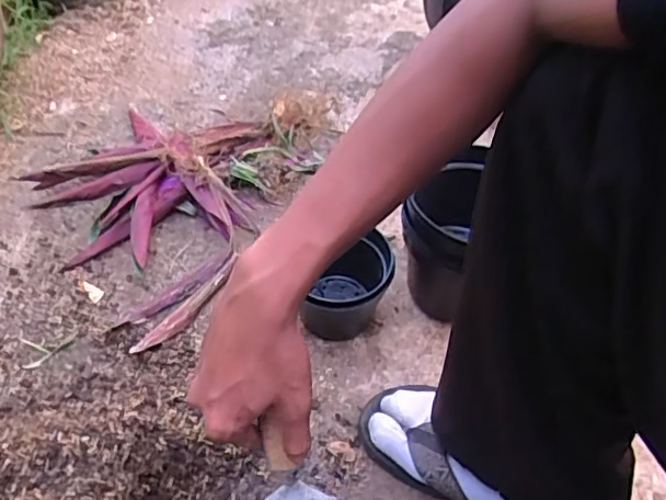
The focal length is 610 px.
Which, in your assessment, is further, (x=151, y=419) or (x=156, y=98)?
(x=156, y=98)

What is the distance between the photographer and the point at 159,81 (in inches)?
45.02

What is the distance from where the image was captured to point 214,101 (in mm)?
1096

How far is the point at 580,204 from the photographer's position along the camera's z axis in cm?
35.5

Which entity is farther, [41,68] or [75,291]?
[41,68]

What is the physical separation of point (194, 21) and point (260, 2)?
0.532ft

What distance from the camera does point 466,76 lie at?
1.193 feet

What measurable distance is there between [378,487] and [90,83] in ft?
2.919

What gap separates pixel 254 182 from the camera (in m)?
0.916

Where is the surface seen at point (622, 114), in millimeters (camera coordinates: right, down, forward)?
(144, -67, 305)

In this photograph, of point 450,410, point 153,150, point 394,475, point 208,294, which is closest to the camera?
point 450,410

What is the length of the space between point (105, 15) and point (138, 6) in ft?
0.245

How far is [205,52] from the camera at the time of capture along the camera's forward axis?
121.0 cm

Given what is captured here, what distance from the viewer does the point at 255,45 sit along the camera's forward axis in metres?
1.231

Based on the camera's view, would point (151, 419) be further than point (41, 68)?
No

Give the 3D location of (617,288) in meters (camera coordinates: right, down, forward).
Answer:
(0.175, 0.024, 0.379)

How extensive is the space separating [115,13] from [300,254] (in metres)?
1.161

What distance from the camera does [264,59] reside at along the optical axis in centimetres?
119.9

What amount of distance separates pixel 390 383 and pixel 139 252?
0.381m

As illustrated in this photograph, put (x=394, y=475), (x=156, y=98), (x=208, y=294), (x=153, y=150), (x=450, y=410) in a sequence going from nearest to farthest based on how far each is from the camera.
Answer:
1. (x=450, y=410)
2. (x=394, y=475)
3. (x=208, y=294)
4. (x=153, y=150)
5. (x=156, y=98)

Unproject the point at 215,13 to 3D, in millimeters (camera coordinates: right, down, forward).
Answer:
(-254, -509, 1311)

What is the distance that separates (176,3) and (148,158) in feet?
2.023

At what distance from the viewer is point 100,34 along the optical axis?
4.094 ft
